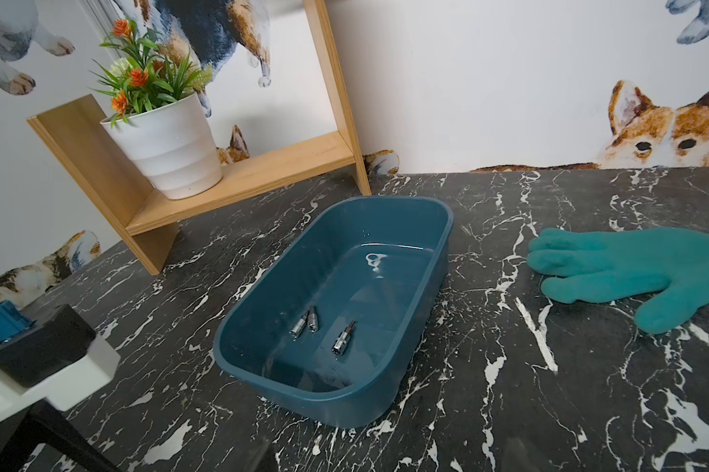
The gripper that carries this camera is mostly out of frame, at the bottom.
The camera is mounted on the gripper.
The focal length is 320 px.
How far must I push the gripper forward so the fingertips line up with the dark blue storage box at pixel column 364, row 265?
303 mm.
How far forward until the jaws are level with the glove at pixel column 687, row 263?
195 mm.
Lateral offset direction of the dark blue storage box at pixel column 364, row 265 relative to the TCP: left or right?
Left.
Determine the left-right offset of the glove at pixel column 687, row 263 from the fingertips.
Right 261 mm.
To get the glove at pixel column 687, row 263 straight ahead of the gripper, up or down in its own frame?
Down.
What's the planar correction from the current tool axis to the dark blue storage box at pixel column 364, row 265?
Left 36 mm / down 86 mm.
